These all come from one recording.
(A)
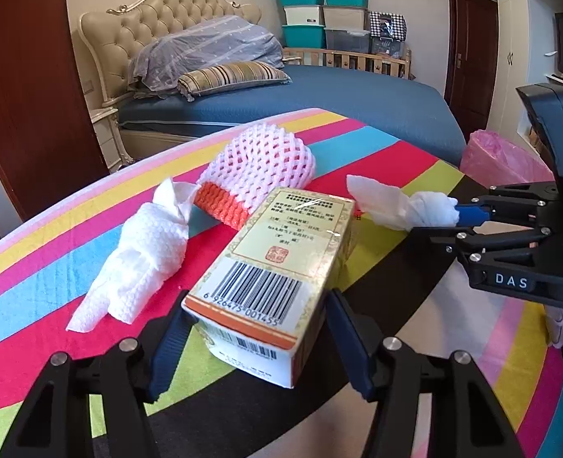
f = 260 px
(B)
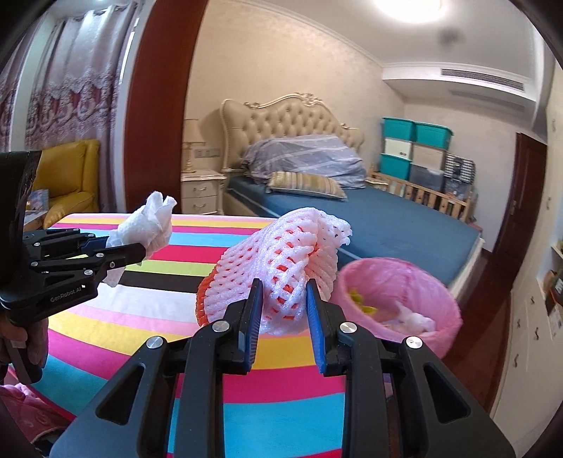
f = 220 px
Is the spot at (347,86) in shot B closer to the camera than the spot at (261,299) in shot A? no
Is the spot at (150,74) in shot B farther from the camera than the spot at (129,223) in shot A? yes
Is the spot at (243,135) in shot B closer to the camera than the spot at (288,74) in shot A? no
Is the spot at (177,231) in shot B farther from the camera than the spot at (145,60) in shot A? no
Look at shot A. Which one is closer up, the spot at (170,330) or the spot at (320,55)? the spot at (170,330)
